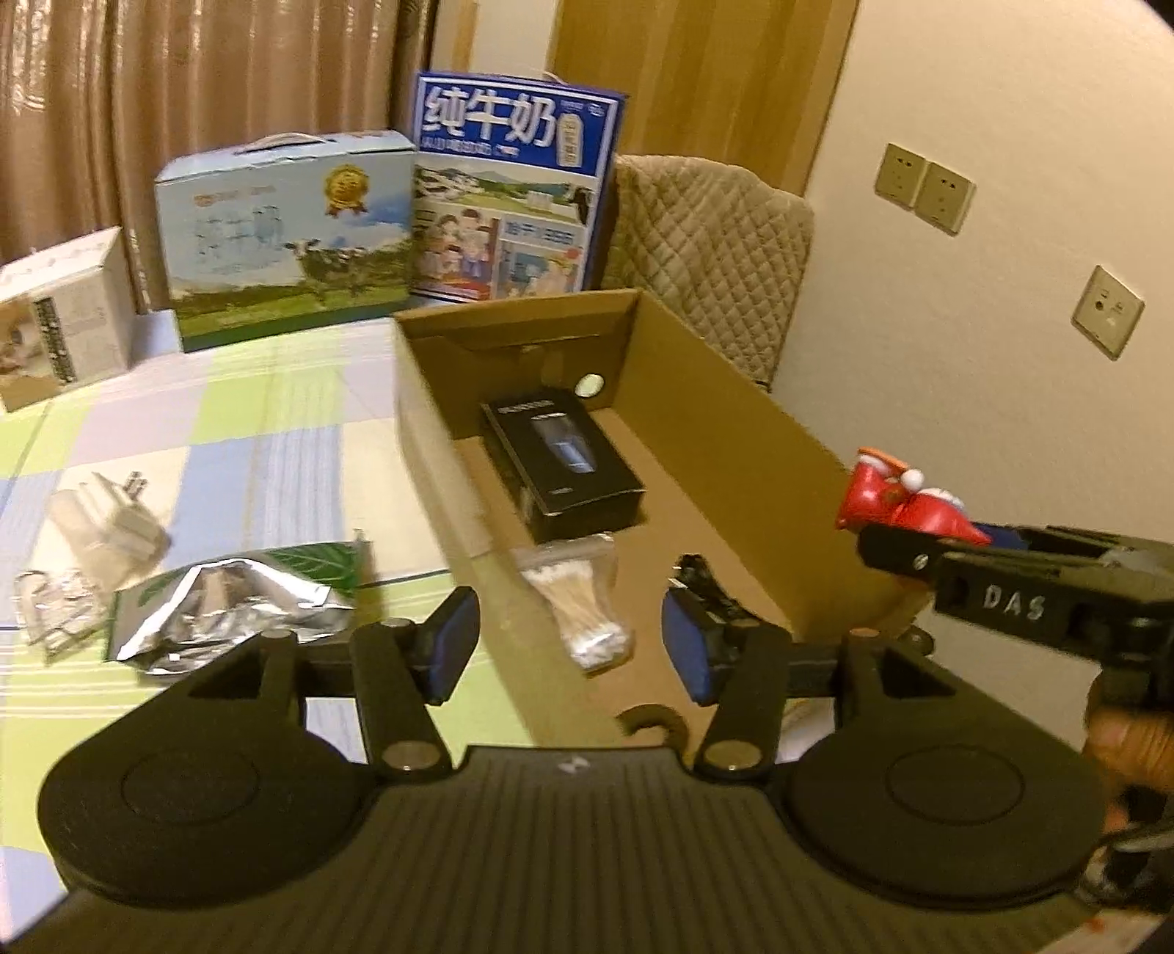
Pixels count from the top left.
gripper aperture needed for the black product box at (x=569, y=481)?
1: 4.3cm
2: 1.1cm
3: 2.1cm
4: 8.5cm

4

